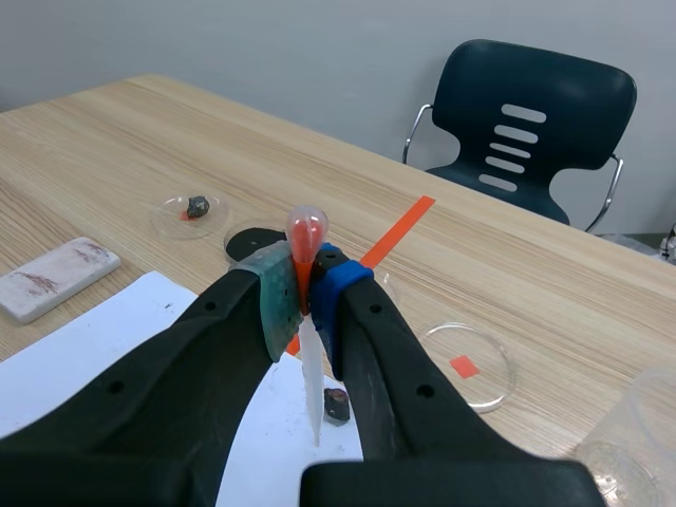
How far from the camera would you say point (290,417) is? 13.0 in.
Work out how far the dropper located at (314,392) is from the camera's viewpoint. 5.8 in.
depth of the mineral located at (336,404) 12.6 in.
